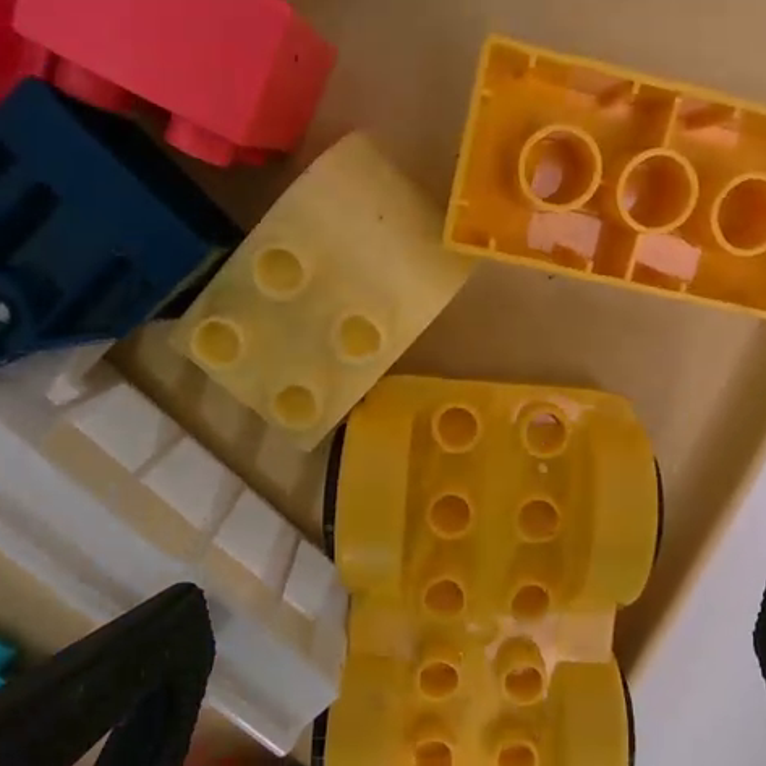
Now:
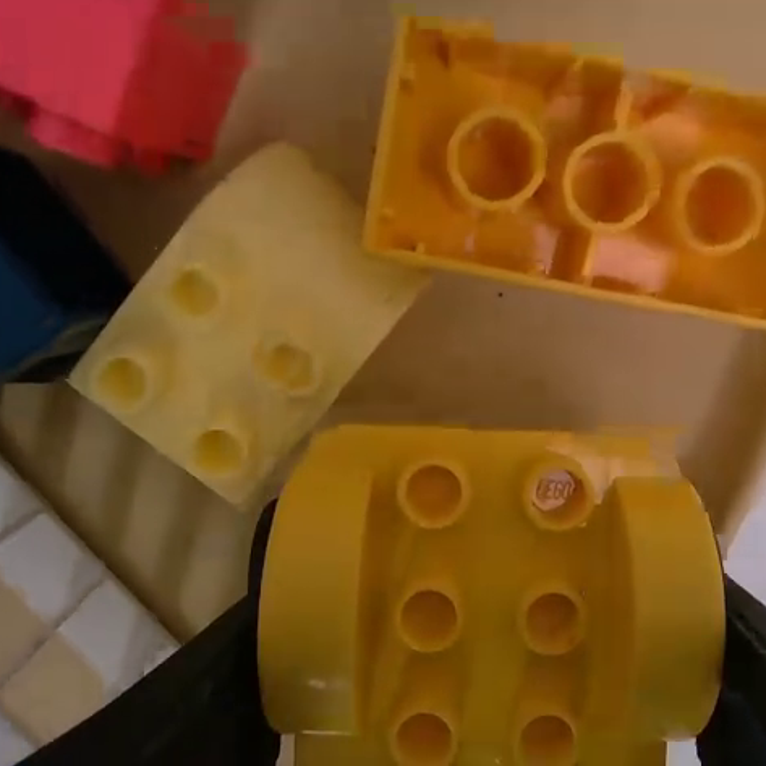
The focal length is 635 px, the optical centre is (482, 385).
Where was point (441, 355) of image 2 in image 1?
[489, 333]
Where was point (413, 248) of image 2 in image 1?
[486, 244]
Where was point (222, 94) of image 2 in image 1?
[311, 89]
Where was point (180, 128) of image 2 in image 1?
[279, 122]
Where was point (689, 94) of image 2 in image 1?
[732, 118]
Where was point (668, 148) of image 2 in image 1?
[709, 162]
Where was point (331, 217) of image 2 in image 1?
[407, 208]
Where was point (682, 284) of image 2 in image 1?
[711, 281]
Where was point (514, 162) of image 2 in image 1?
[574, 171]
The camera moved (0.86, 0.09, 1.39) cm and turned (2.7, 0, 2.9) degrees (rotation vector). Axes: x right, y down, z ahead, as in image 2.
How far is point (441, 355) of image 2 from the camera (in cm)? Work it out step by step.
Match in image 1: (489, 333)
Lens distortion: small
Corrected for the turn = (489, 333) rotated by (-2.7, 0, -2.9) degrees = (487, 363)
Shift in x = 487 - 441 = 46 px
Pixels from centre = 487 - 482 = 5 px
Depth = (focal length · move right - pixels from centre · move ahead) / shift = (635 · 0.86 - 5 · 1.39) / 46 = (546.1 - 6.95) / 46 = 539.15 / 46 = 11.7 cm
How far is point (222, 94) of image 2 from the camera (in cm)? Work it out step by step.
Match in image 1: (311, 89)
Lens distortion: small
Corrected for the turn = (311, 89) rotated by (-2.7, 0, -2.9) degrees = (301, 133)
Shift in x = 301 - 222 = 79 px
Pixels from centre = 301 - 482 = -181 px
Depth = (focal length · move right - pixels from centre · move ahead) / shift = (635 · 0.86 - (-181) · 1.39) / 79 = (546.1 - (-251.59)) / 79 = 797.69 / 79 = 10.1 cm
